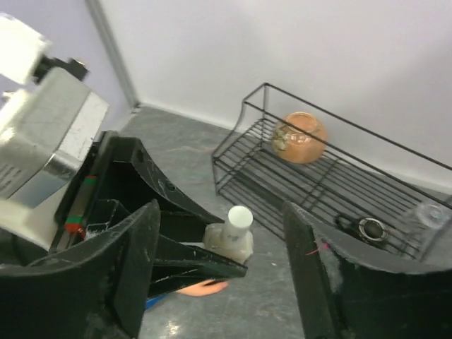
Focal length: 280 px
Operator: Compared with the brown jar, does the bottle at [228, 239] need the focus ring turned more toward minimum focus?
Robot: Yes
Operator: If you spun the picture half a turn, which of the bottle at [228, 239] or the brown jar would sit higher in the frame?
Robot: The bottle
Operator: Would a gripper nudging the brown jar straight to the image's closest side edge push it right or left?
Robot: Right
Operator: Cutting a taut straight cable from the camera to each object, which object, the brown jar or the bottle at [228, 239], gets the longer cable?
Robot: The brown jar
